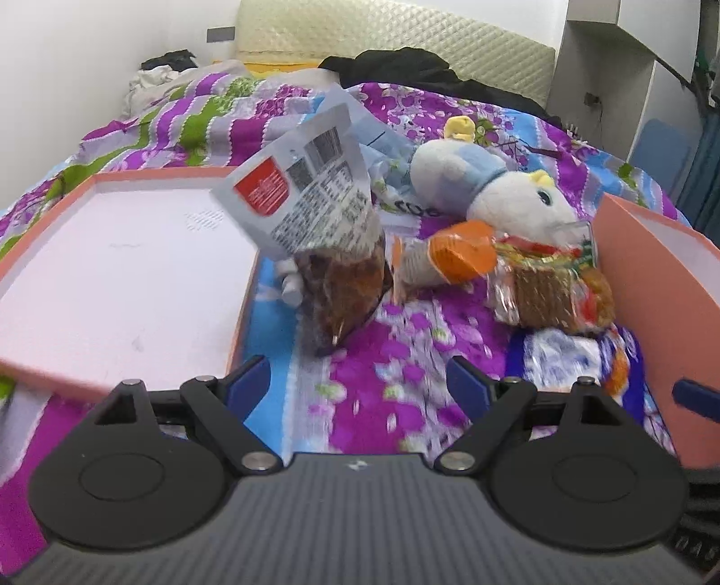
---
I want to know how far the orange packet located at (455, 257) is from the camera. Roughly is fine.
Measured from the camera, the orange packet located at (455, 257) is 11 inches away.

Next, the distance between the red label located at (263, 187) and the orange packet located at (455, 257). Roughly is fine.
The straight-line distance between the red label located at (263, 187) and the orange packet located at (455, 257) is 7 inches.

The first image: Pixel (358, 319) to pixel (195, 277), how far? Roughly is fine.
Measured in 3D, the distance from pixel (358, 319) to pixel (195, 277) is 6 inches.

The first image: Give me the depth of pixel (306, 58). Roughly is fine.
The z-distance from the camera to pixel (306, 58) is 58 inches.

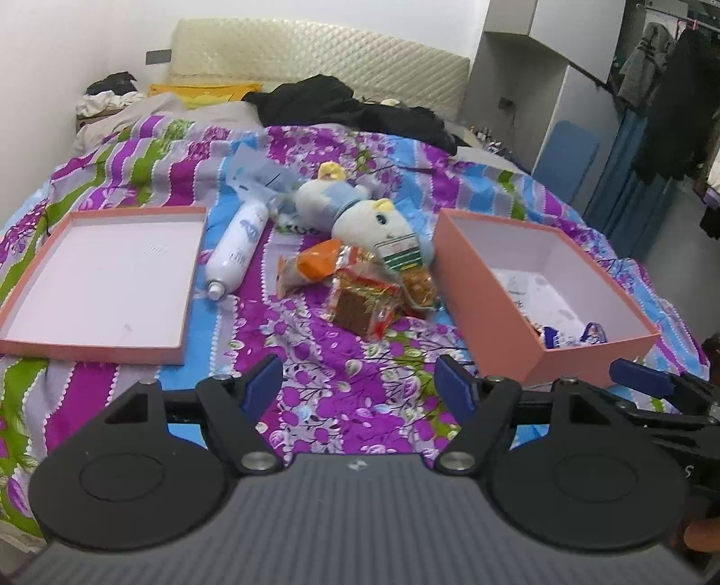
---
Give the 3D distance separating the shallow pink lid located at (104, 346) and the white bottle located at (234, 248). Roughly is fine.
Going straight from the shallow pink lid located at (104, 346) to the white bottle located at (234, 248) covers 9 inches.

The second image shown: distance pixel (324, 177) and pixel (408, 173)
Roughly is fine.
Taking depth into account, pixel (324, 177) and pixel (408, 173) are 12 inches apart.

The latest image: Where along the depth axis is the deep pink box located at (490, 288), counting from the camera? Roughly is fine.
The distance from the camera to the deep pink box located at (490, 288) is 16 inches.

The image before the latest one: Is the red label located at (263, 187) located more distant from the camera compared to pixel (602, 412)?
yep

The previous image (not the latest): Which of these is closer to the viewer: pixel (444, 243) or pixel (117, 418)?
In the comparison between pixel (444, 243) and pixel (117, 418), the closer to the camera is pixel (117, 418).

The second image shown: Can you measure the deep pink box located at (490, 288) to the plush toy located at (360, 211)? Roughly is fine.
A straight line from the deep pink box located at (490, 288) to the plush toy located at (360, 211) would be 9 inches long.

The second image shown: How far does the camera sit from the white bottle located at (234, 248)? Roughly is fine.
Seen from the camera, the white bottle located at (234, 248) lies at a depth of 18 inches.

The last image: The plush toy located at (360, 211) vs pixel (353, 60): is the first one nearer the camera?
yep

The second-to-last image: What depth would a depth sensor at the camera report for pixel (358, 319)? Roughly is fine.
The range from the camera to pixel (358, 319) is 10 inches.

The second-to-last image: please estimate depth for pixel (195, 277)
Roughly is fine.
Pixel (195, 277) has a depth from the camera of 11 inches.

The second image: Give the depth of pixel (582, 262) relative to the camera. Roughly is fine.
Pixel (582, 262) lies at roughly 22 inches from the camera.

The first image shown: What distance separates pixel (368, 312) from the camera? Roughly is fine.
Along the camera's viewing axis, pixel (368, 312) is 10 inches out.

